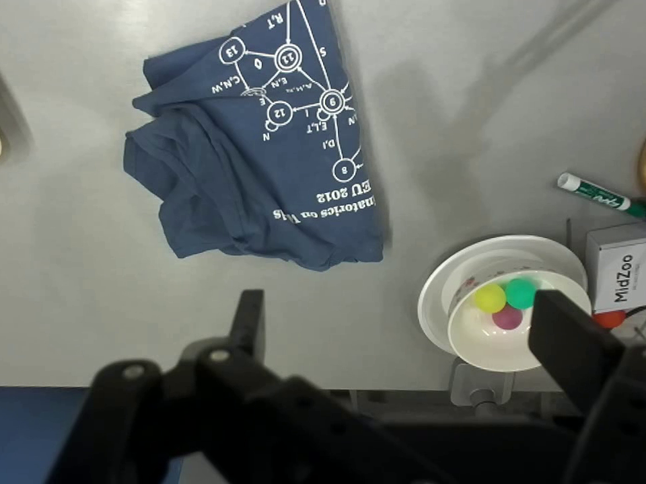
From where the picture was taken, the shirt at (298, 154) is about 556 mm away.
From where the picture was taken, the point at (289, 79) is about 506 mm away.
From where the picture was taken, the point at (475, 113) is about 568 mm away.
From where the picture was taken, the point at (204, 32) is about 518 mm away.
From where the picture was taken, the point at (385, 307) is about 726 mm away.
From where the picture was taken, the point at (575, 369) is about 136 mm away.
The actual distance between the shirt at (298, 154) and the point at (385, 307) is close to 284 mm.
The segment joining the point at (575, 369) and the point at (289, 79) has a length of 434 mm.
